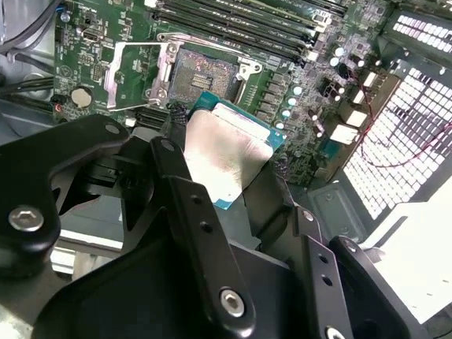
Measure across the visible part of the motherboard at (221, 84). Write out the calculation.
Actual size: about 31.7 cm
Edges: (54, 84), (380, 84)
Apparent size = 380 - 54 = 326 px
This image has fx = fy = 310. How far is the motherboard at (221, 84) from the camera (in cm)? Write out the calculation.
Depth = focal length * actual size / apparent size = 310 * 31.7 / 326 = 30.1 cm
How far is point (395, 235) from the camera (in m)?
0.242
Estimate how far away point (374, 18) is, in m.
0.273
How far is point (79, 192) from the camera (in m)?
0.104
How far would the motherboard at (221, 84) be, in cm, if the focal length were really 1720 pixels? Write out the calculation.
Depth = focal length * actual size / apparent size = 1720 * 31.7 / 326 = 167.3 cm
